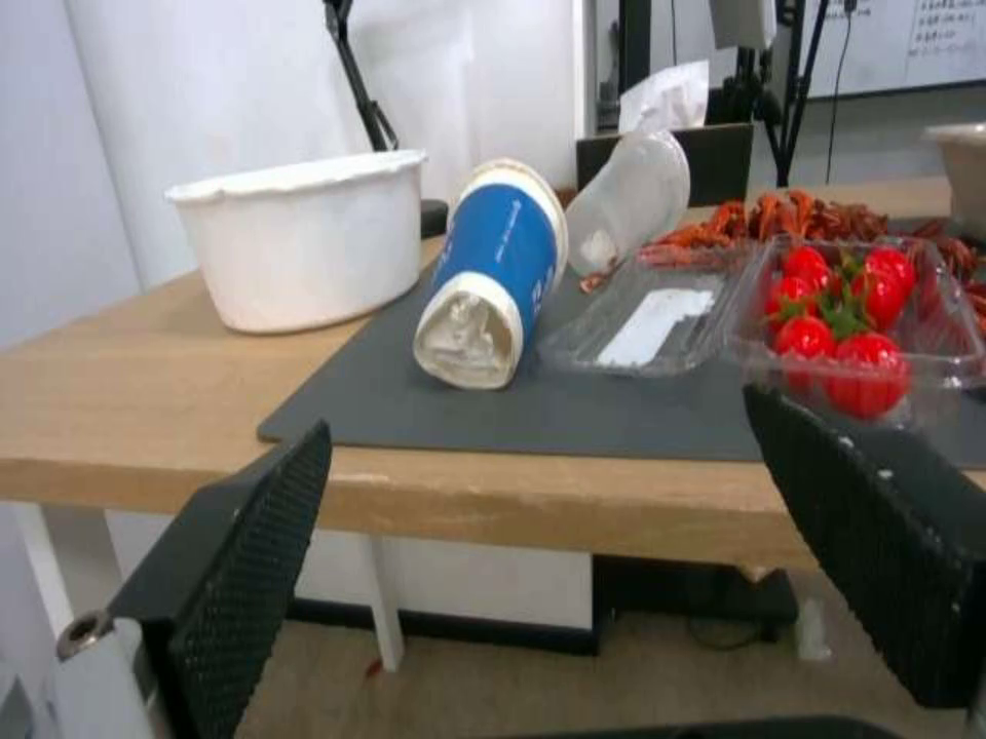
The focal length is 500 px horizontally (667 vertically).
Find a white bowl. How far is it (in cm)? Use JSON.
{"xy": [309, 244], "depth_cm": 39.0}
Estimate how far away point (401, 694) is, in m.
1.095
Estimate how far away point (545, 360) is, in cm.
29.8
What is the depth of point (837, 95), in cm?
217.2
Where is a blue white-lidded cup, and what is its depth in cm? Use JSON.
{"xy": [504, 255], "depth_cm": 29.7}
